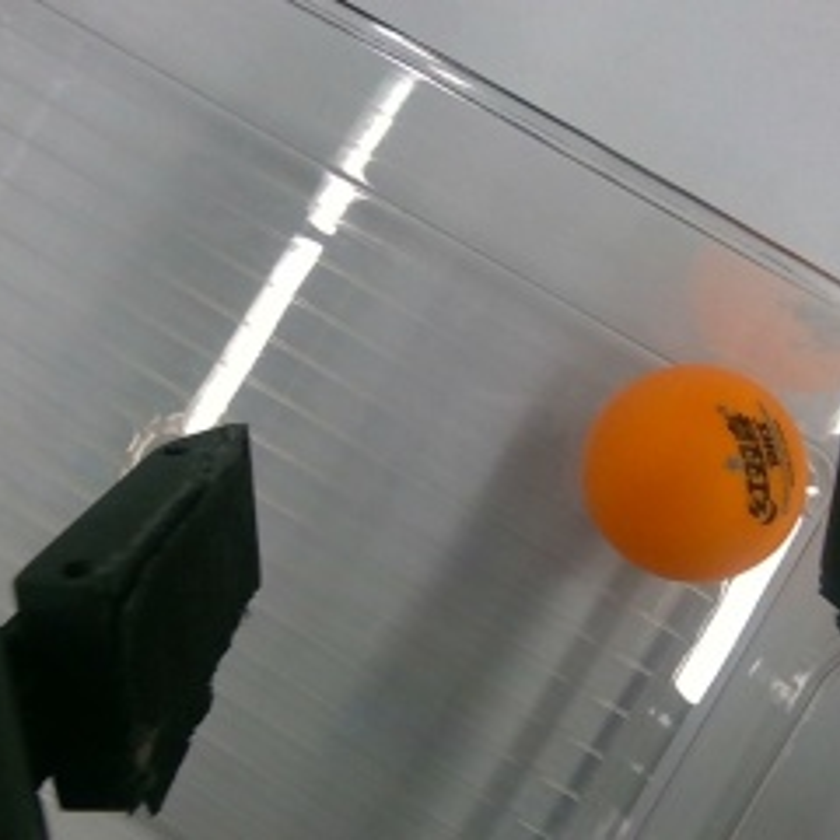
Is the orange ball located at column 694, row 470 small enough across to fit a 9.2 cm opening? Yes.
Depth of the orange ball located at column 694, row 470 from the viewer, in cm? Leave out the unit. 13.7
